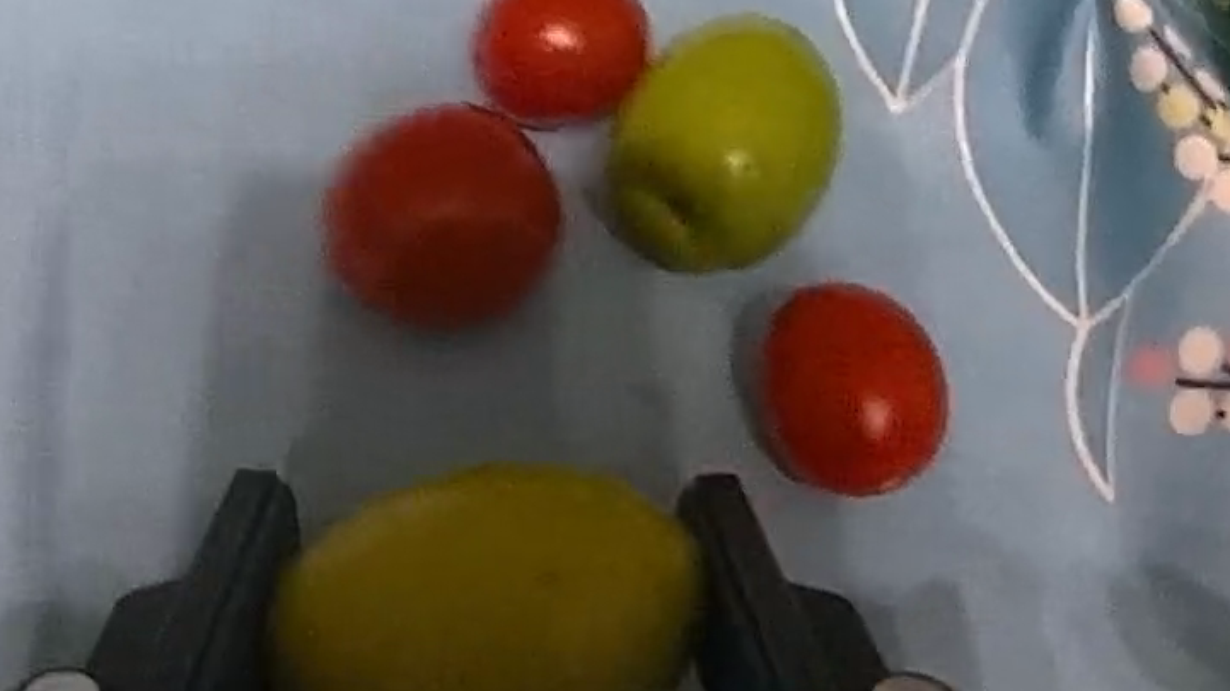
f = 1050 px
What's the green fruit located at (727, 135)'s width (cm)?
3.1 centimetres.
What's the camera's distance to the dark red round fruit located at (565, 34) (cm)?
15.6 centimetres.
What's the distance to the green fruit located at (727, 135) from the camera position (cm)?
14.0 centimetres.
